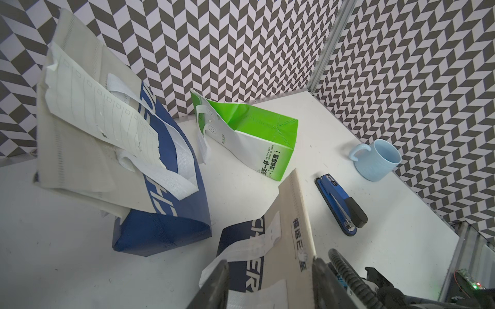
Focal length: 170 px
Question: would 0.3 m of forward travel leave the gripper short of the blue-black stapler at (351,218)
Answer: No.

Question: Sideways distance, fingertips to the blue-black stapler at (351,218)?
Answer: Just about 0.206 m to the right.

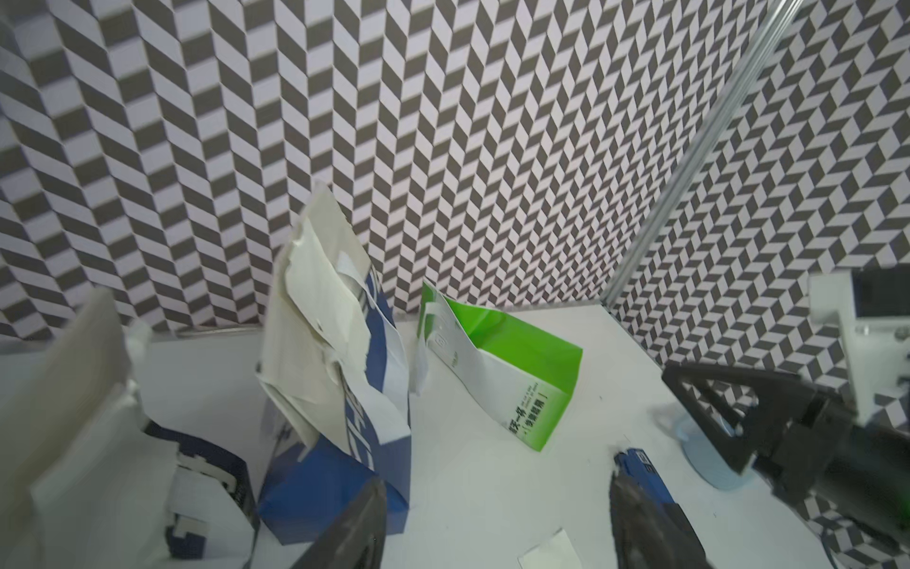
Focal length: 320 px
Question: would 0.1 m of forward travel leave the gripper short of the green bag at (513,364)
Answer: Yes.

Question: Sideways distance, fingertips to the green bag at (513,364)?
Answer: Just about 0.041 m to the right.

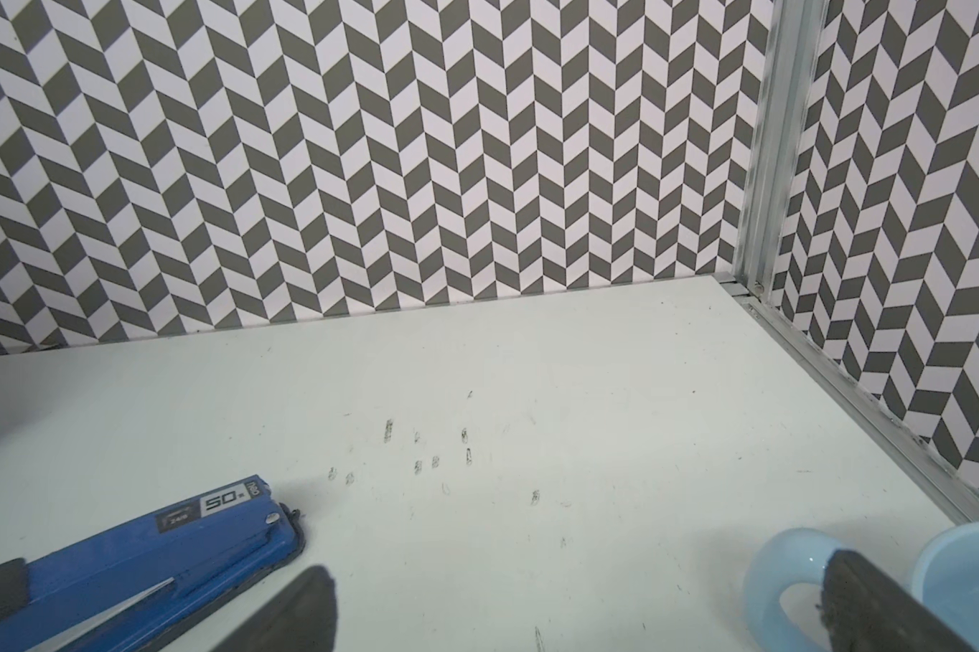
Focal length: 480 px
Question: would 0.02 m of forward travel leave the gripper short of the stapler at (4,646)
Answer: Yes.

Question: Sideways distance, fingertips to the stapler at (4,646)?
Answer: Just about 0.204 m to the left.

